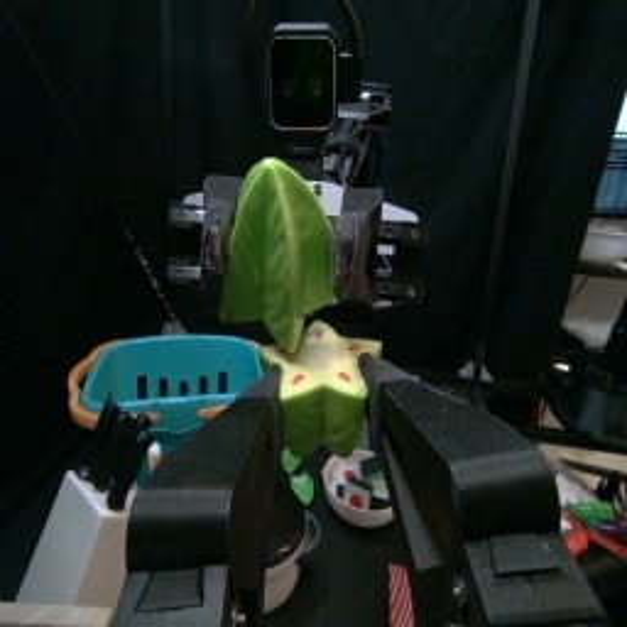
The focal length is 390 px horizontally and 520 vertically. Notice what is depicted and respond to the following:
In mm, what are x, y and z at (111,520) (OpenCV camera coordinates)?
(-173, 131, 325)

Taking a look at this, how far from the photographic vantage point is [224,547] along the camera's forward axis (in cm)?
6.9

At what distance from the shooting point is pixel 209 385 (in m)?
0.668

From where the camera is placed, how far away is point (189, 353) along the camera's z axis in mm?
658

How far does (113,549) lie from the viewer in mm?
327

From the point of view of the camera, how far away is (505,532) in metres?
0.072

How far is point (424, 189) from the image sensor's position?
0.882 meters

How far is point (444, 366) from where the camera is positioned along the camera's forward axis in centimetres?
96.8

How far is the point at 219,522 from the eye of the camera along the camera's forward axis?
0.228ft

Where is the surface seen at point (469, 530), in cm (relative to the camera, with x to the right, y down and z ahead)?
(2.9, 3.0, 7.1)

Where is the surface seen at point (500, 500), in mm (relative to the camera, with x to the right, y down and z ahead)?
(35, 26, 71)

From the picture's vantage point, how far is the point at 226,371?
0.667m
